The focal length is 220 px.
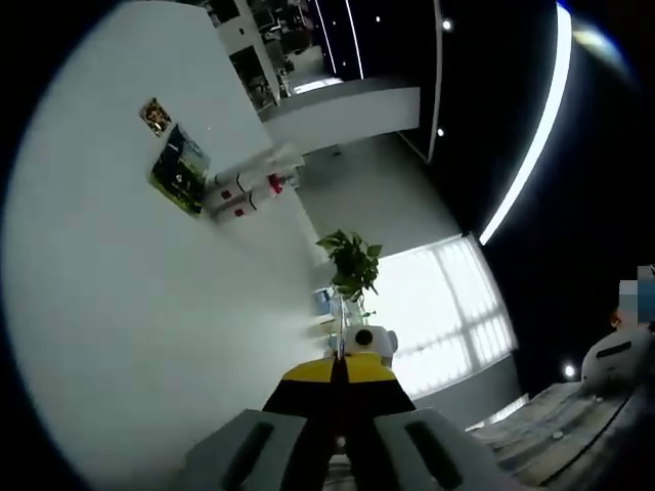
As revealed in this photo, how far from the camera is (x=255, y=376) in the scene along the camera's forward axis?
311 mm

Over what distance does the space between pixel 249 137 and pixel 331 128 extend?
219.7cm

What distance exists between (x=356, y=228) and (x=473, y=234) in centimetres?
165.6

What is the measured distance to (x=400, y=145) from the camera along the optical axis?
334.3cm

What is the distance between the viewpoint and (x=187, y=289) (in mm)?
232

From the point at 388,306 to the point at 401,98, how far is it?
264.9 cm

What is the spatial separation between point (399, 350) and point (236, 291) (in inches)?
88.88

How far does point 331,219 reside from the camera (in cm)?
290.7

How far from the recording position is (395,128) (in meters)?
2.556

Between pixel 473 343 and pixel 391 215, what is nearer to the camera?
pixel 473 343

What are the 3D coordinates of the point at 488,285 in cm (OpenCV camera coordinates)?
(195.6, 34.3, 227.7)

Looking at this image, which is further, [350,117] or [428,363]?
[350,117]

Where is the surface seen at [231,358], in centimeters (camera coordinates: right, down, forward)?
(-15.8, 14.9, 27.3)

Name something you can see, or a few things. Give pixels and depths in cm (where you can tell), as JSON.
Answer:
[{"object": "white table", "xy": [154, 338]}, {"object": "green packet", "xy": [181, 169], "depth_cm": 25.3}]

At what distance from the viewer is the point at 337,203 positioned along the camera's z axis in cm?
299.8

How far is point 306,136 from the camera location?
2.460 metres

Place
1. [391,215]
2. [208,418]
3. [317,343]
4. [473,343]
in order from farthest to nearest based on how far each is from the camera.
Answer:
1. [391,215]
2. [473,343]
3. [317,343]
4. [208,418]

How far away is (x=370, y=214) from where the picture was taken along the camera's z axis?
9.380ft
